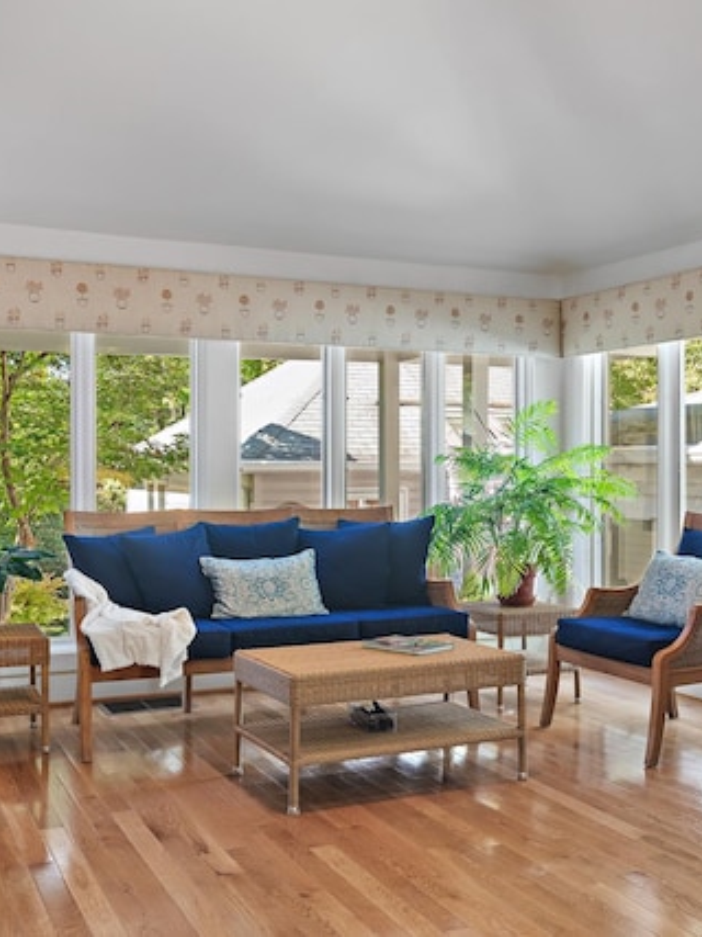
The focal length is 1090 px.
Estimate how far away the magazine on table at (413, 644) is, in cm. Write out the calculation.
Endpoints: (364, 643), (452, 646)
Physical size ~ 35.1 cm
Apparent size = sqrt((452 - 364)**2 + (646 - 643)**2) = 88 px
Depth = focal length * physical size / apparent size = 1090 * 35.1 / 88 = 434.8 cm
